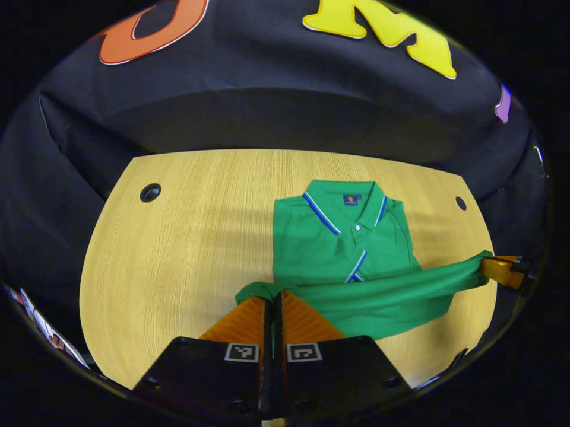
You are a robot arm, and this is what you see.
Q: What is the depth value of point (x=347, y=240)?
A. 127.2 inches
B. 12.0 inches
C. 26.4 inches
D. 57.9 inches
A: B
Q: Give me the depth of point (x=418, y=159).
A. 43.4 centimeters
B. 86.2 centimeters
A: A
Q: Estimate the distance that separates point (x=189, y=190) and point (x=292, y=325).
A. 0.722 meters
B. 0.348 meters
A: B
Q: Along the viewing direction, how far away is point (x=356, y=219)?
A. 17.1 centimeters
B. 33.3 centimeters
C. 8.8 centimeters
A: B
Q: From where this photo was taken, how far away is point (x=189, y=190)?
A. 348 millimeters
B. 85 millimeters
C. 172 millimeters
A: A
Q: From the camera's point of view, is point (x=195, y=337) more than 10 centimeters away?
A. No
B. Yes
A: B
